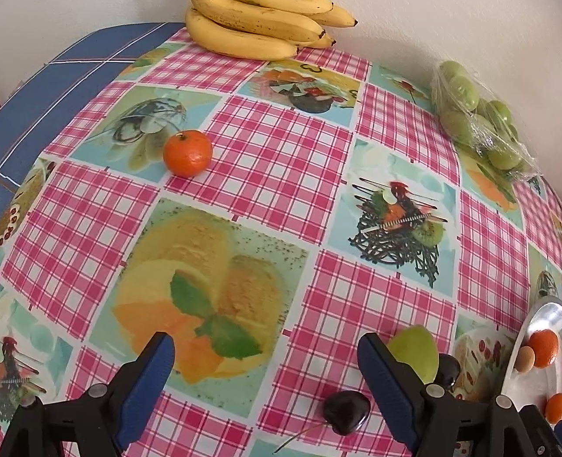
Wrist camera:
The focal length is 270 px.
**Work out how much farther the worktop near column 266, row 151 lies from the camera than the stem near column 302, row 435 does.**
9.0cm

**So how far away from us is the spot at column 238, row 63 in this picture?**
28.2cm

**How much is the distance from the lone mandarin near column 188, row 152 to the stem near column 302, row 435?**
19.8cm

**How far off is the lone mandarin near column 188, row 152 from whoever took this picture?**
17.4cm

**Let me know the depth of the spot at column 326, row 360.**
14.9cm

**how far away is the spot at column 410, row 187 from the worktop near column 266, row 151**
13.0cm

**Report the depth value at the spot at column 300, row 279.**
17.0cm

